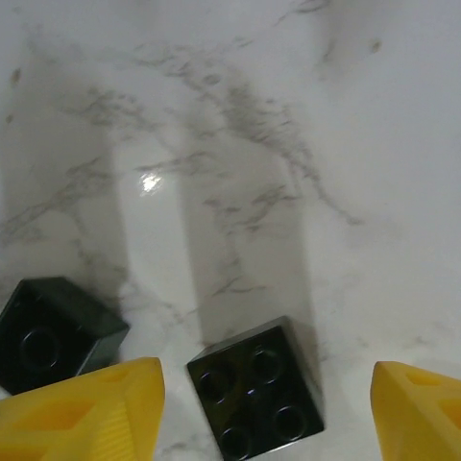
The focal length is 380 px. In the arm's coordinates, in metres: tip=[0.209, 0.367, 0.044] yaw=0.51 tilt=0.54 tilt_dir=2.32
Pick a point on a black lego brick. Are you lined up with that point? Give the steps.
Black lego brick: at (256, 389)
Where the gripper would land: (272, 371)
Gap right in the picture: about -0.004 m
Gap up in the picture: about -0.006 m
Picture right, in the arm's axes = (cos(yaw), sin(yaw)) = (cos(0.51), sin(0.51)) = (0.873, 0.488)
Picture up, in the arm's axes = (-sin(yaw), cos(yaw)) = (-0.488, 0.873)
Move = gap right * picture right + gap up * picture up = -0.004 * (0.873, 0.488) + (-0.006) * (-0.488, 0.873) = (-0.001, -0.007) m
Target = tip + move = (0.209, 0.367) + (-0.001, -0.007) = (0.208, 0.360) m
Length of the move = sqrt((-0.001)^2 + (-0.007)^2) = 0.007 m
Lined up (within 0.02 m)? 0.007 < 0.02, so yes
